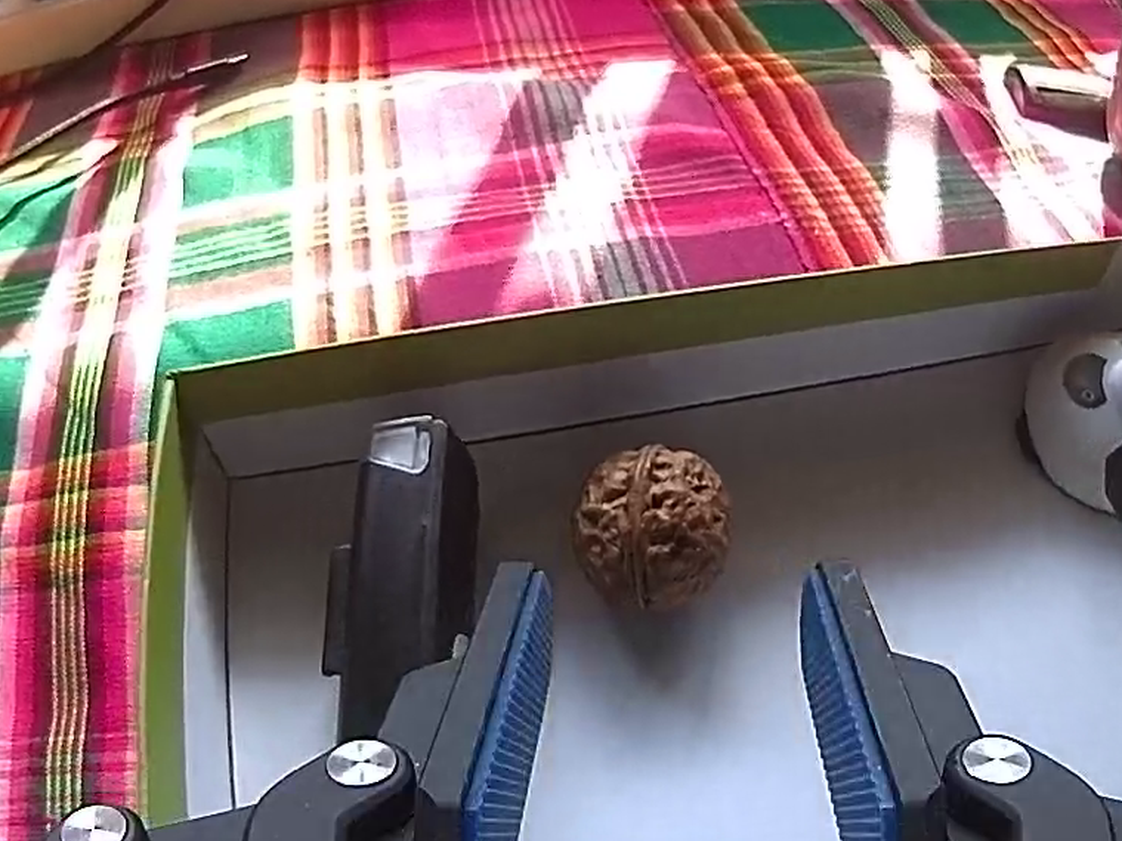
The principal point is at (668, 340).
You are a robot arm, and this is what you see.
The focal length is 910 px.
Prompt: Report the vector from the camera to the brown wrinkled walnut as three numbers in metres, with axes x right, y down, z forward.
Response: (-0.003, 0.027, 0.151)

